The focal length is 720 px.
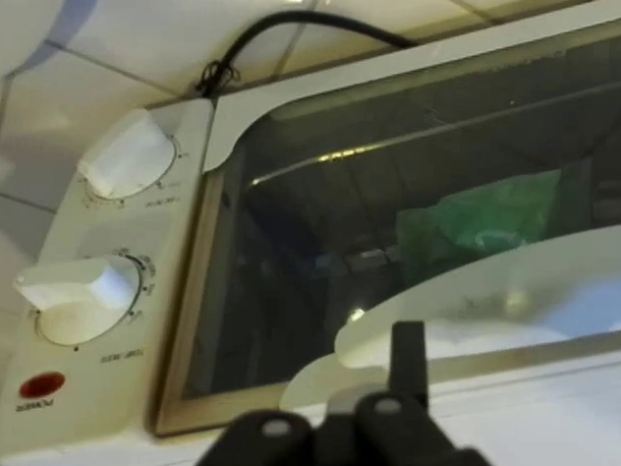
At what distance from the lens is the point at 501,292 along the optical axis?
0.18 meters

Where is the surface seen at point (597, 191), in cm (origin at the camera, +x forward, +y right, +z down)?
(31.1, 12.9, -1.9)

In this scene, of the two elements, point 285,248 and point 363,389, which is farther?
point 285,248

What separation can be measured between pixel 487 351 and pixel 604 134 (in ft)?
0.48

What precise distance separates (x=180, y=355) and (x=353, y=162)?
0.11m

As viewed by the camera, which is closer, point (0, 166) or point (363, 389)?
point (363, 389)

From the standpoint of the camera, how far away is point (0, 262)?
18.92 inches

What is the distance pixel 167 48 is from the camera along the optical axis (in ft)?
1.18

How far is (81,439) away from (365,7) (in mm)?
221

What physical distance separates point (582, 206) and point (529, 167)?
29 millimetres

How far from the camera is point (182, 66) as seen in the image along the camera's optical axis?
0.37m

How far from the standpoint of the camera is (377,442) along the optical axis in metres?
0.11

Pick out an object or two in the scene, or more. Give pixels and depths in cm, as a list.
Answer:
- white handle (612,274): 17.0 cm
- knobs (80,297): 26.1 cm
- red indicator (40,384): 25.6 cm

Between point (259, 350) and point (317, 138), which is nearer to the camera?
point (259, 350)

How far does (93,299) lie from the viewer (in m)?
0.26

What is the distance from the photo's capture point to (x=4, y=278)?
492mm

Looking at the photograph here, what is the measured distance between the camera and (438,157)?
0.30 meters

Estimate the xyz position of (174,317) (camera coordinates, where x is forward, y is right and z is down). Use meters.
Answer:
(0.264, -0.048, 0.030)
